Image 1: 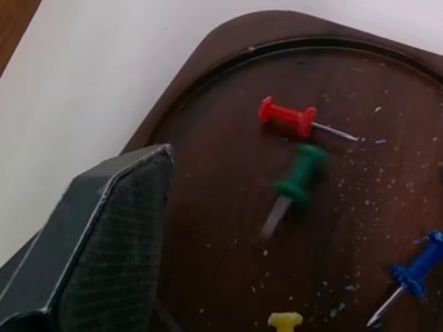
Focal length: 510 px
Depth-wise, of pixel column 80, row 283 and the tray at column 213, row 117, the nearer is pixel column 80, row 283.
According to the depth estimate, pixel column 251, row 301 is 4 inches from the camera.
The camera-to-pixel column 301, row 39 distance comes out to 6 inches.
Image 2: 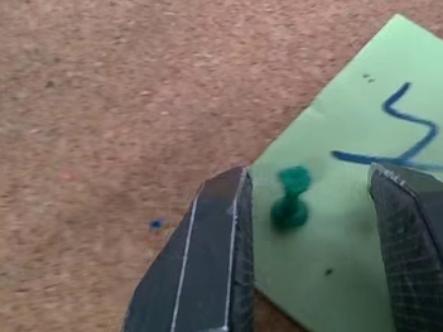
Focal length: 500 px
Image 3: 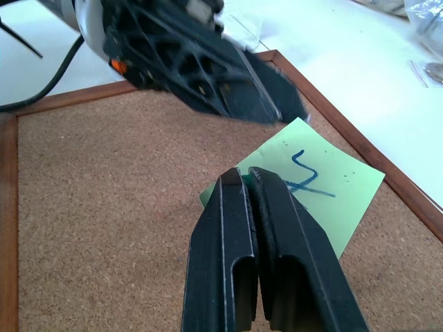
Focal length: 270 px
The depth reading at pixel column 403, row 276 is 7 inches.
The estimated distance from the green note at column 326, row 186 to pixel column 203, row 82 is 3 inches.
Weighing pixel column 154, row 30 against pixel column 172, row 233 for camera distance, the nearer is pixel column 154, row 30.
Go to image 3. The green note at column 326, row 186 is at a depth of 5 inches.
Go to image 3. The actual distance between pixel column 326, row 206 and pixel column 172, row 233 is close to 4 inches.
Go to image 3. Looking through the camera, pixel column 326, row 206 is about 5 inches away.
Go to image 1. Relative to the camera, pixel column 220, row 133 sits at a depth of 5 inches.
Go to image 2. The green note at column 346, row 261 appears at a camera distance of 4 inches.
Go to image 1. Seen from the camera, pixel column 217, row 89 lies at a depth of 6 inches.
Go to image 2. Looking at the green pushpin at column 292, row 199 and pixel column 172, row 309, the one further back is the green pushpin at column 292, row 199.
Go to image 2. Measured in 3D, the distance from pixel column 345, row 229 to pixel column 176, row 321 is 2 inches.
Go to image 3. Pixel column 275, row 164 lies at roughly 5 inches from the camera.
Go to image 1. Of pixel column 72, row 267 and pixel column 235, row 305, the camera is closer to pixel column 72, row 267.
